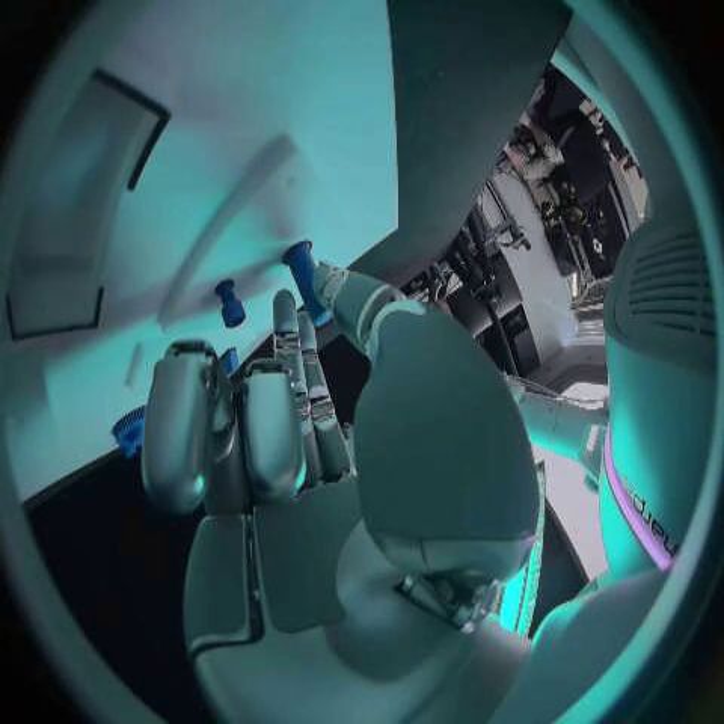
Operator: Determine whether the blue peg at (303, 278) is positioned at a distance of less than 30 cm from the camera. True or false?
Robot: true
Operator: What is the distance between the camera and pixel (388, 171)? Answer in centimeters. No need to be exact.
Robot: 11 cm
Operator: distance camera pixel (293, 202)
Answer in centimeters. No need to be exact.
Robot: 9 cm
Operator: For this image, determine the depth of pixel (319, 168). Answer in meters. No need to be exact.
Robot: 0.08 m
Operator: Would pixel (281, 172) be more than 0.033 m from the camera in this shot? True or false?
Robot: true
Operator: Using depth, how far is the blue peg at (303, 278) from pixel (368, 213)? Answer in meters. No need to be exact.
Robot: 0.08 m
